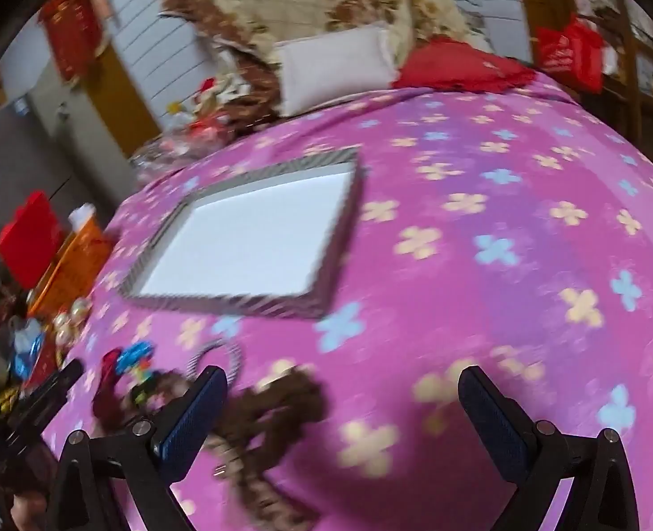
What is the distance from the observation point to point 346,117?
0.51 metres

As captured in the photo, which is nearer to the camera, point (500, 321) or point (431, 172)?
point (500, 321)

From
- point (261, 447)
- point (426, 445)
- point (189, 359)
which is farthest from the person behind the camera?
point (189, 359)

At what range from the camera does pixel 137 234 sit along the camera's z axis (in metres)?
0.56

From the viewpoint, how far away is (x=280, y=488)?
13.5 cm

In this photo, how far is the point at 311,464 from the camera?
14.2 cm

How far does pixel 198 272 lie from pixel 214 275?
0.04 meters

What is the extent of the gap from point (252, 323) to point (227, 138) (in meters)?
0.87

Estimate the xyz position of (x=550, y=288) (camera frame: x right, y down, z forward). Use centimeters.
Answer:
(17.3, 1.4, 16.0)

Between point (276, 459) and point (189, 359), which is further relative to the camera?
point (189, 359)

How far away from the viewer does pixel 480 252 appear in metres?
0.21

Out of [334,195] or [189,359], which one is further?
[334,195]

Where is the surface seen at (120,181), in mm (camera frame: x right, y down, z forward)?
(-1281, -559, 1303)

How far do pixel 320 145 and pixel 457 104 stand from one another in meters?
0.30

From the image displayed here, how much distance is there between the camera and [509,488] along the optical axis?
0.293 ft

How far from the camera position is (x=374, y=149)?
1.278 feet

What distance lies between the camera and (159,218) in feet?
1.79

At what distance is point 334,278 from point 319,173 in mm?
188

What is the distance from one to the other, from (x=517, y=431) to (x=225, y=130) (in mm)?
1073

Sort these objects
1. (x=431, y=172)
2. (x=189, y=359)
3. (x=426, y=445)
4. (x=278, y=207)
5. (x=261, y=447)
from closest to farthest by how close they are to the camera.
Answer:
1. (x=426, y=445)
2. (x=261, y=447)
3. (x=189, y=359)
4. (x=431, y=172)
5. (x=278, y=207)

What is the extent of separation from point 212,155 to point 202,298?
2.209ft

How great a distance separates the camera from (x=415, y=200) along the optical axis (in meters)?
0.28

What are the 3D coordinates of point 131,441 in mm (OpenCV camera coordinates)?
(-56, 47, 51)
